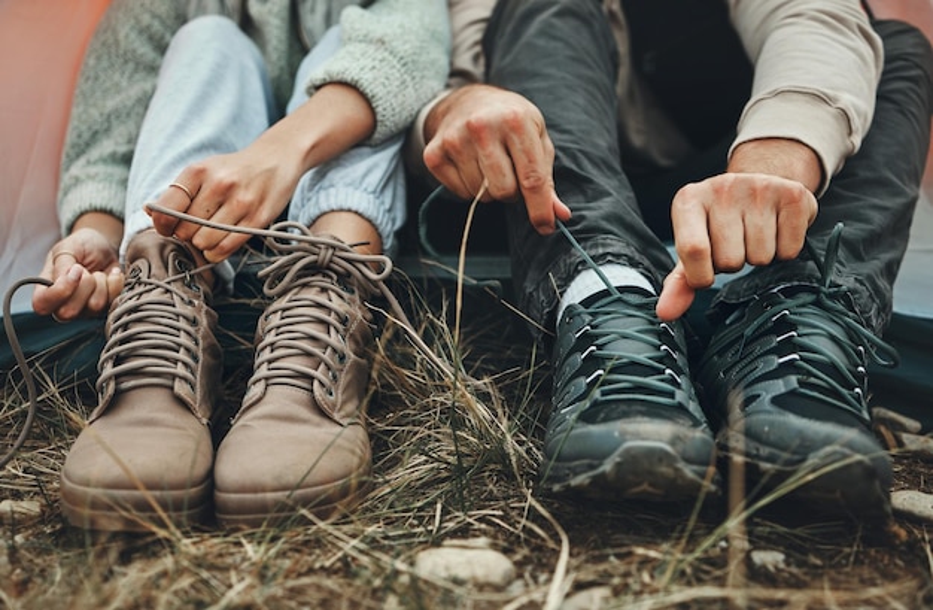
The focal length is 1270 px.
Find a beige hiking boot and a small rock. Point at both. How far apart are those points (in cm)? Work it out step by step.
Beige hiking boot: at (151, 401), depth ≈ 93.6 cm
Small rock: at (465, 566), depth ≈ 81.2 cm
Gap across the image ≈ 25.1 cm
Depth gap = 93.6 - 81.2 = 12.4 cm
Total distance = √(gap across the image² + depth gap²) = √(25.1² + 12.4²) = 28.0 cm
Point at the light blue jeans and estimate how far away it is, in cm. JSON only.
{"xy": [234, 117], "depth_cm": 117.9}
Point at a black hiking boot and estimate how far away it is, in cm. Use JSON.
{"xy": [799, 397], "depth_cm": 87.6}
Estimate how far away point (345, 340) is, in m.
1.001
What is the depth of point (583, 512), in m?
0.893
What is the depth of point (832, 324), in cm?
93.8
